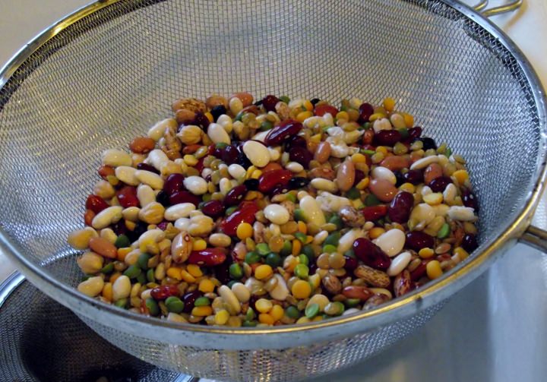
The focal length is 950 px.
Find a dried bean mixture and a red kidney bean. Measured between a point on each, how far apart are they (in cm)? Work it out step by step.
Dried bean mixture: pixel (272, 211), depth ~ 38.2 cm
Red kidney bean: pixel (239, 218), depth ~ 38.3 cm
Gap across the image ~ 1.4 cm
Depth gap = 38.3 - 38.2 = 0.1 cm
Straight-line distance = sqrt(gap across the image**2 + depth gap**2) = sqrt(1.4**2 + 0.1**2) = 1.4 cm
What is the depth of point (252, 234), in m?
0.381
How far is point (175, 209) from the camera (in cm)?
39.4
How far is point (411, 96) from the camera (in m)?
0.456
